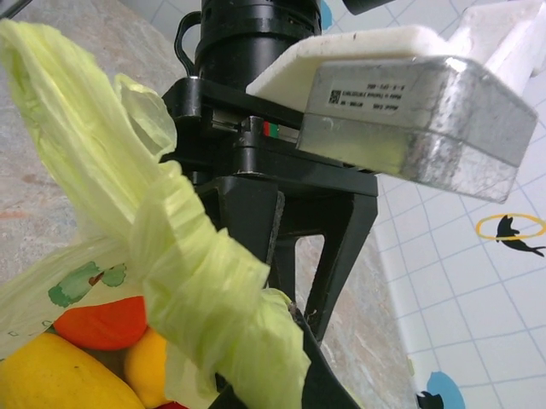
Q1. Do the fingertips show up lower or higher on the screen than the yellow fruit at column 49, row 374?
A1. higher

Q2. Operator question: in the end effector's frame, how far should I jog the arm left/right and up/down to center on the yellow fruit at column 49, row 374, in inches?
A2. 6.0 to the left / 4.9 down

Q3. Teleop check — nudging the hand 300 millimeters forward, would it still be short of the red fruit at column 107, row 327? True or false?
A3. false

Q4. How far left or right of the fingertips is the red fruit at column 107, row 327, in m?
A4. 0.137 to the left

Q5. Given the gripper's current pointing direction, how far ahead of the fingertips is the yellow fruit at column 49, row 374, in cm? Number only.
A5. 7.5

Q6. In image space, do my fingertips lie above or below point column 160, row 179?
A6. below

